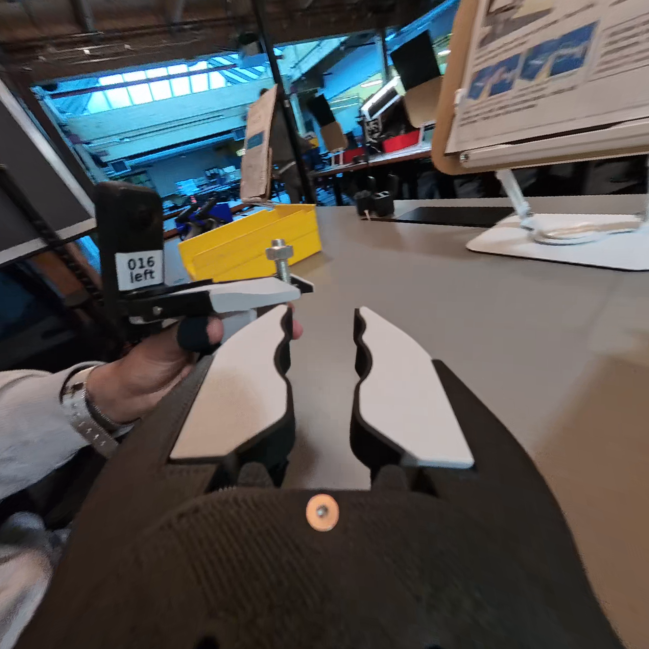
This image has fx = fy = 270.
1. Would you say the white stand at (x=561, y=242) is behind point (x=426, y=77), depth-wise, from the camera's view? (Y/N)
N
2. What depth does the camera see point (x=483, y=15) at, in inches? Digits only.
13.4
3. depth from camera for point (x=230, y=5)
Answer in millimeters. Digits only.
4597
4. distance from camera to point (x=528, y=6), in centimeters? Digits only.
30.1
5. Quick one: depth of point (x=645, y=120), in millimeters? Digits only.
238
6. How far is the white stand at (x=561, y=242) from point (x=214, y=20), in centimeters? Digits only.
689.3
